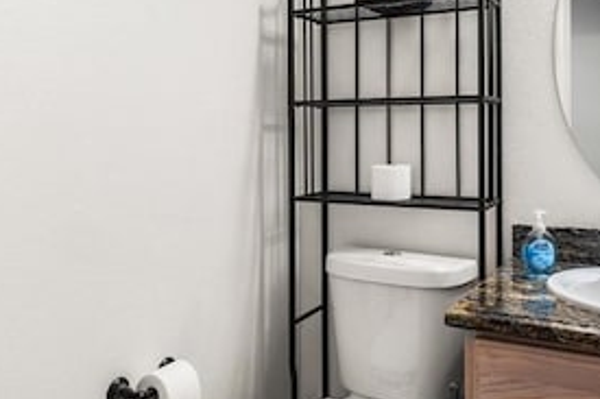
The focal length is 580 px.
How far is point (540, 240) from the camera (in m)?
1.537
